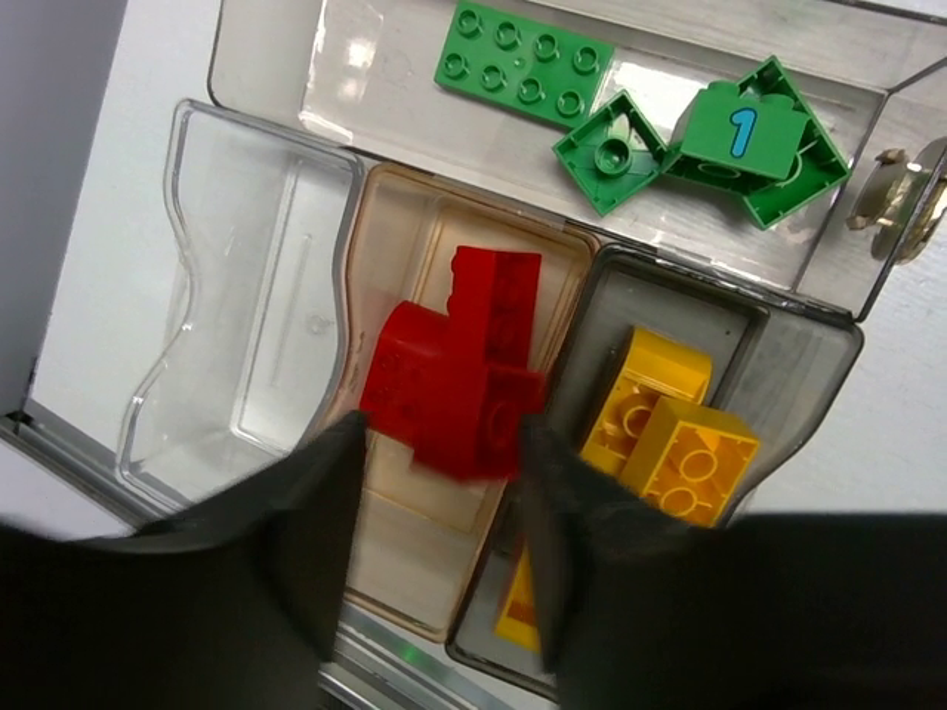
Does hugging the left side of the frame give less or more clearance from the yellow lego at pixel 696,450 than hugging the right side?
more

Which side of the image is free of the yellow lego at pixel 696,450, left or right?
left

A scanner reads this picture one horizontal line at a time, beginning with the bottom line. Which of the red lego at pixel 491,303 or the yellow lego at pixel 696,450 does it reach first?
the yellow lego

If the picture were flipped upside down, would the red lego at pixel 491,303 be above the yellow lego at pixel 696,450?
no

